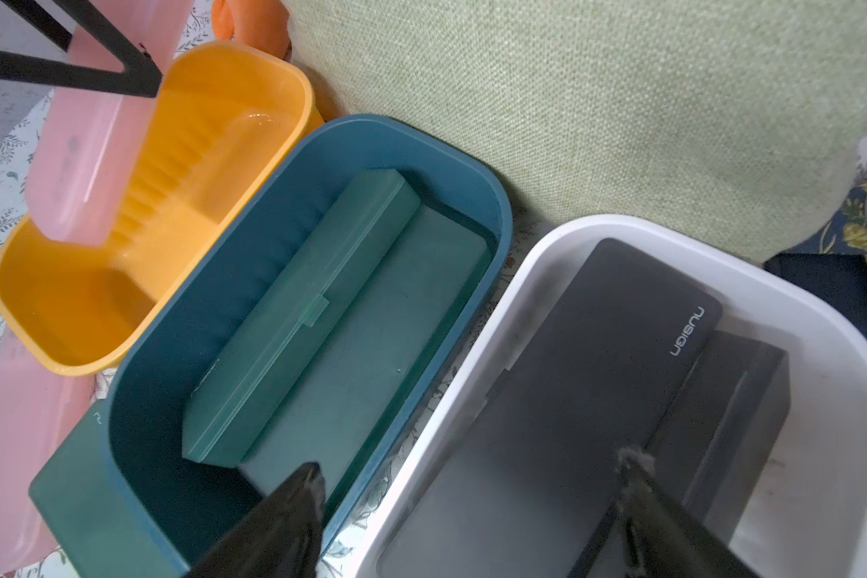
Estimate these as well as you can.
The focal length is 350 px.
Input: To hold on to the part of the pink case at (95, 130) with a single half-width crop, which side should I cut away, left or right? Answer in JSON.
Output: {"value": "right"}
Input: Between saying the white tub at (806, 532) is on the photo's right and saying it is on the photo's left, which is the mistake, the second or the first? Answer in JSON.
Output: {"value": "the second"}
